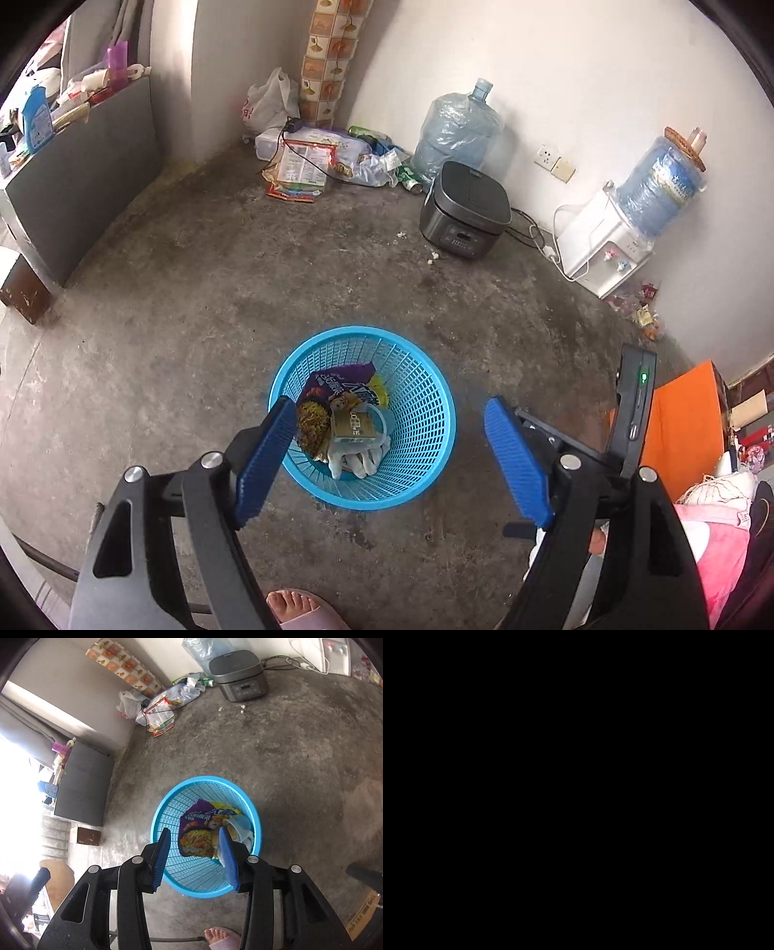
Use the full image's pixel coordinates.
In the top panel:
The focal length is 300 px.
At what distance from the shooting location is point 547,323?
2.874ft

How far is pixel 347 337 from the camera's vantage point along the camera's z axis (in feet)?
1.467

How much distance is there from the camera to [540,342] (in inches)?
32.35

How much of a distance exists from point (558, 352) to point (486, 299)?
301 millimetres

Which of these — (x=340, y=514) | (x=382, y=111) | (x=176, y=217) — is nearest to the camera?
(x=340, y=514)

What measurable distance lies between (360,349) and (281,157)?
2.468 feet

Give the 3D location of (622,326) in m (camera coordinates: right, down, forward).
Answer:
(1.073, 0.005, 1.040)

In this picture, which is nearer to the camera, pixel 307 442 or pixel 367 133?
pixel 307 442

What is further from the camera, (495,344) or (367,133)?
(367,133)

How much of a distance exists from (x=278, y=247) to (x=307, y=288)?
153mm

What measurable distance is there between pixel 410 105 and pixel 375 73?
0.213m

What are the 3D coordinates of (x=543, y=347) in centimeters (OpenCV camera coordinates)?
(47.5, 6.8, 81.5)

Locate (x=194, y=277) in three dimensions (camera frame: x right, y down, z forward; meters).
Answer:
(-0.476, -0.119, 0.620)

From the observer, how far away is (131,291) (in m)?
0.546

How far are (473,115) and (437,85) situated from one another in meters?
0.271

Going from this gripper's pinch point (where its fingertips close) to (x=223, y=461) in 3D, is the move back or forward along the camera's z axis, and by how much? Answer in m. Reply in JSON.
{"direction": "back", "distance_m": 0.057}

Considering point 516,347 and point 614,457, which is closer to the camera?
point 614,457

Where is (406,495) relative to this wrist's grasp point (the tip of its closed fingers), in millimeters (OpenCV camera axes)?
(26, 182, 205)

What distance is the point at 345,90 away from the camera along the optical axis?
98.8 cm

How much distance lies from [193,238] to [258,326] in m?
0.356

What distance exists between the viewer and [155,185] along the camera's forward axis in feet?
2.368

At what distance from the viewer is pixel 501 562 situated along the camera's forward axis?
1.598ft

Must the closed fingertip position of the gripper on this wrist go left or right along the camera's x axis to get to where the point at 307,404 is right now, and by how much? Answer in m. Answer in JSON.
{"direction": "left", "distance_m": 0.131}

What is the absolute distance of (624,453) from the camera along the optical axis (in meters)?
0.126

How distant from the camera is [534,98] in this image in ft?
2.495

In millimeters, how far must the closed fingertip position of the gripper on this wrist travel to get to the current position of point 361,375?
373

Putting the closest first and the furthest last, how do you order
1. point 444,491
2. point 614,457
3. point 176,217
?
point 614,457
point 444,491
point 176,217
